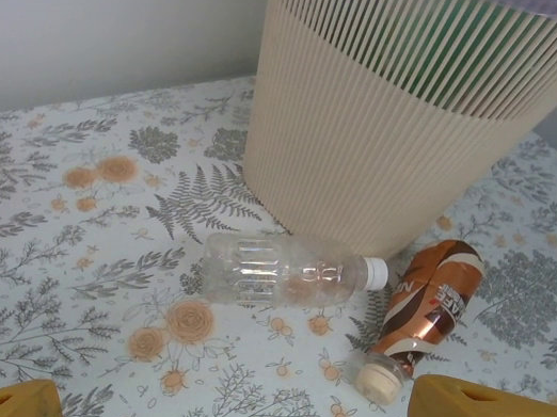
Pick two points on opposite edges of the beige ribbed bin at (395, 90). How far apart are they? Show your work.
Actual size ~ 21.5 cm
Opposite edges: (255, 97), (519, 138)
Size in the image = sqrt((519 - 255)**2 + (138 - 97)**2) = 267 px
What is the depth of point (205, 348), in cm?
35.2
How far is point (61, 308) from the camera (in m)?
0.35
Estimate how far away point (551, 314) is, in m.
0.43
